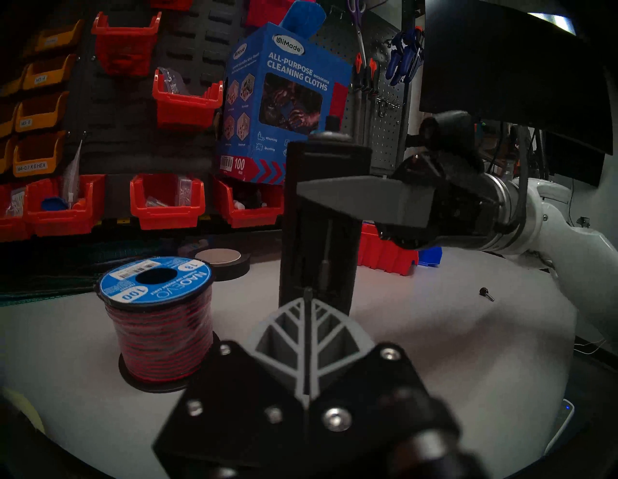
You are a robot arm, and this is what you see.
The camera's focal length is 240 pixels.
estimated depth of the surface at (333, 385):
0.063 m
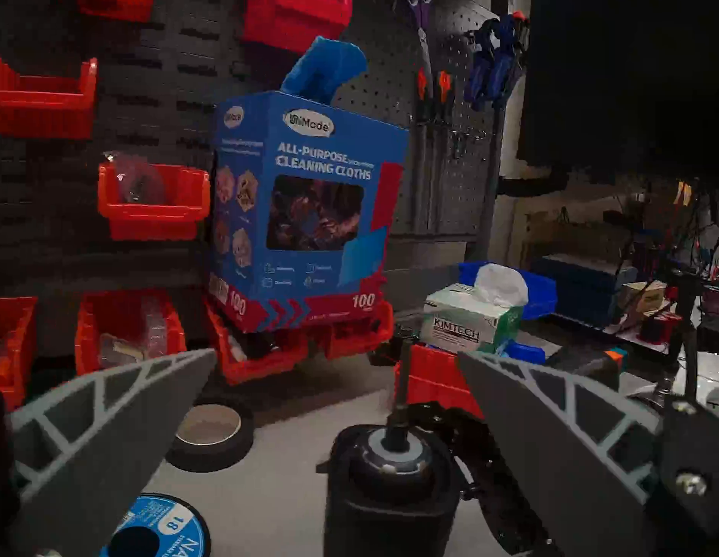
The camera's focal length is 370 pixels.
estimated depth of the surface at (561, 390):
0.082 m
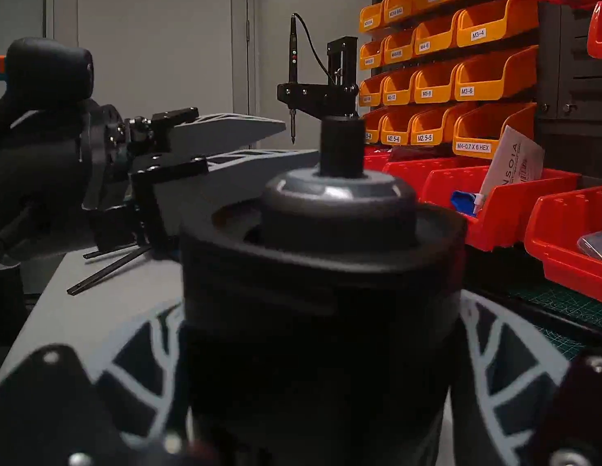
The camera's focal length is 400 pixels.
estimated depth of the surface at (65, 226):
0.192 m
